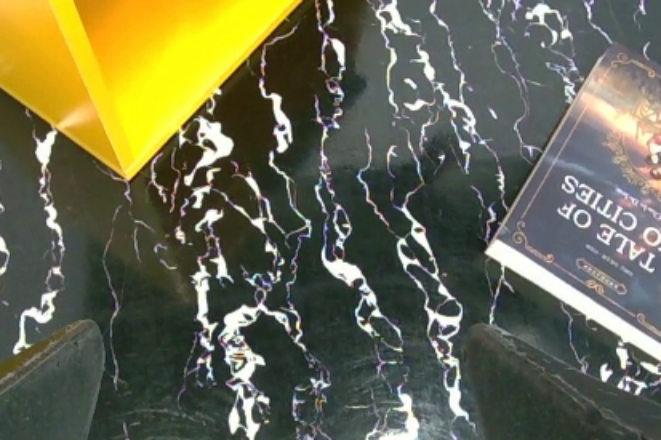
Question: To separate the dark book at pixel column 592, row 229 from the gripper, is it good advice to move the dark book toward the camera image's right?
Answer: yes

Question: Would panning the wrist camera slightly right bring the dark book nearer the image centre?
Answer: yes

